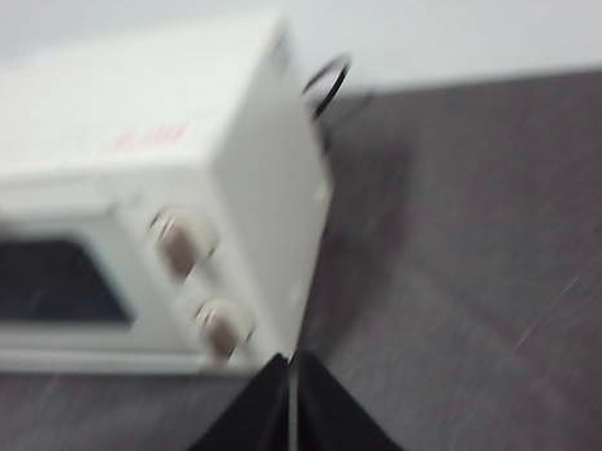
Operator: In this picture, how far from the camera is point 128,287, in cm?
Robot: around 36.7 centimeters
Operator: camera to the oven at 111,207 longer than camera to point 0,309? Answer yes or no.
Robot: no
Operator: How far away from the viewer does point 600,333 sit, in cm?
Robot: around 39.7 centimeters
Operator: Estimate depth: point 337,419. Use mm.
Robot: around 91 millimeters
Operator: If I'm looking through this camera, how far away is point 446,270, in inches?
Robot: around 18.5 inches
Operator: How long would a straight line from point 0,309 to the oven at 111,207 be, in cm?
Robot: around 16.6 centimeters
